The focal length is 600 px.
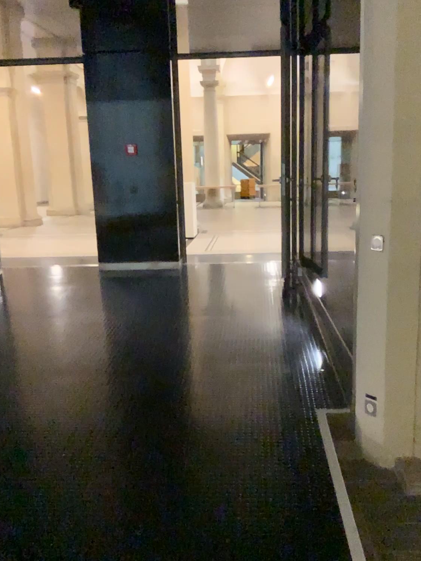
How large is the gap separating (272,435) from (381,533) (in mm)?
824

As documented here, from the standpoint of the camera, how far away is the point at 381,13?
2.84 m

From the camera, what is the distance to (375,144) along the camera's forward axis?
9.71 ft

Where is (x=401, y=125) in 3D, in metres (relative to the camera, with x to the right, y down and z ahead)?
(0.90, -0.73, 2.84)

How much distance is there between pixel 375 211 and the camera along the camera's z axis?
302cm

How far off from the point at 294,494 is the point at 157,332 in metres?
2.47

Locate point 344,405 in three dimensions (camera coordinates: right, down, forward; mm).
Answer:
(802, 743, 3526)

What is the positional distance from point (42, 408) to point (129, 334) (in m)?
1.36

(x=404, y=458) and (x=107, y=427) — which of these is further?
(x=107, y=427)

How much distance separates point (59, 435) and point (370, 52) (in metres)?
2.55

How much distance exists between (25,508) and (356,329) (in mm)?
1901

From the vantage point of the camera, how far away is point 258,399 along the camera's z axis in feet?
12.0

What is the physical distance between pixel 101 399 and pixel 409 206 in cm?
214

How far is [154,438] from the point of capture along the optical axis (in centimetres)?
322

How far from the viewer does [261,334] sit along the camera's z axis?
187 inches

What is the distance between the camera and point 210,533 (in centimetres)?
241

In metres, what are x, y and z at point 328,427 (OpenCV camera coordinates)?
(0.66, 0.82, 3.30)

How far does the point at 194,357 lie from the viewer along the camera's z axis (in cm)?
436

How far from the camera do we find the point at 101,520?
253 centimetres
